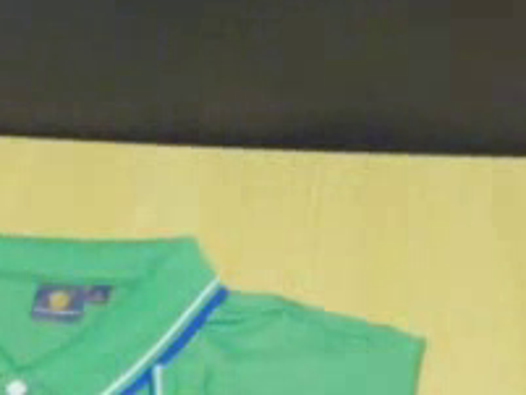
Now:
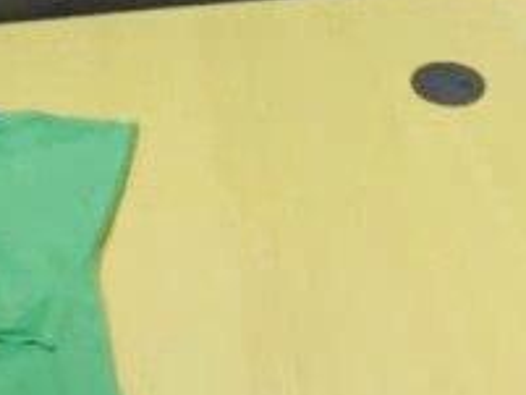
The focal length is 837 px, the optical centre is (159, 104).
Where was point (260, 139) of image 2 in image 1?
out of view
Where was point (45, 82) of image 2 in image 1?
[294, 250]
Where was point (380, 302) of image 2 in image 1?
out of view
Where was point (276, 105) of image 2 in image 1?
out of view
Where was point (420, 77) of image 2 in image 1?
out of view
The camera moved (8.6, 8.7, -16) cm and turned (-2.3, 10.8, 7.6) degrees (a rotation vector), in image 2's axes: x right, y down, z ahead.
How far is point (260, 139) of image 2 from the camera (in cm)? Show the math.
In image 1: out of view, so can't triangulate
Depth by eye ≈ 54.9 cm
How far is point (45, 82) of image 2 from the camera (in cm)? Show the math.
In image 1: (294, 250)
Lens distortion: too large to triangulate
Depth by eye ≈ 62.9 cm
